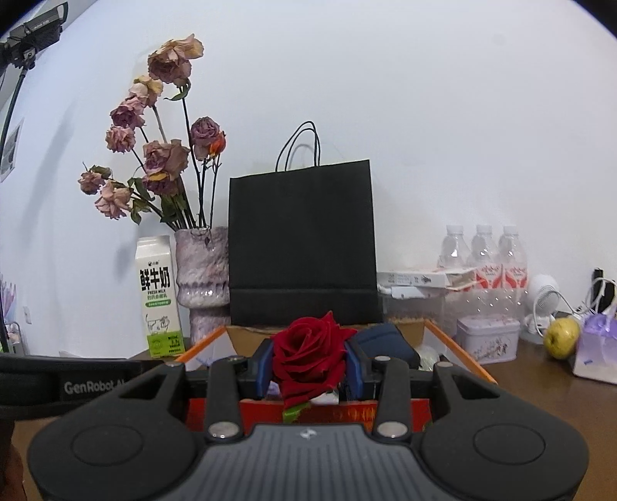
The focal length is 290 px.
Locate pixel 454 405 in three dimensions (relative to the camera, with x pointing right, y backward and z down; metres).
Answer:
(0.038, -0.062, 0.033)

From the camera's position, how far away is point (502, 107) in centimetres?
43.4

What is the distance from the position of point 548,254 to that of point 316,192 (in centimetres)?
50.4

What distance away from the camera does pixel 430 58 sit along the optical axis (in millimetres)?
453

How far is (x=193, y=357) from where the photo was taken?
12.96 inches

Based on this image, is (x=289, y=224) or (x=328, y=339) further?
(x=289, y=224)

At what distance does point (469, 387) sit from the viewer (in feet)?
0.248

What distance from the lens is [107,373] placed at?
0.261 ft

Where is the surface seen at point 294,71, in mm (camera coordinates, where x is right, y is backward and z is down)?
(-33, -524, -467)

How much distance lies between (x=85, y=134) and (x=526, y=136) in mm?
1319

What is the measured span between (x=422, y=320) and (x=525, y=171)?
401 mm

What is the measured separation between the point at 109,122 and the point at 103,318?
0.637m

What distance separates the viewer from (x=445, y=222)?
502mm

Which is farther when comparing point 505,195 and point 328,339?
point 505,195

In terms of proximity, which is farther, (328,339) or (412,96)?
(412,96)

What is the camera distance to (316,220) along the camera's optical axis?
445 millimetres

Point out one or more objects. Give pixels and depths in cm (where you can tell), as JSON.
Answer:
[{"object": "yellow-green apple", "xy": [561, 337]}, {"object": "dark blue pouch", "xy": [386, 343], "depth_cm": 25.9}, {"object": "lilac tin", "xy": [488, 339], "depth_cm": 37.6}]

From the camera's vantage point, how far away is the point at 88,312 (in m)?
0.752
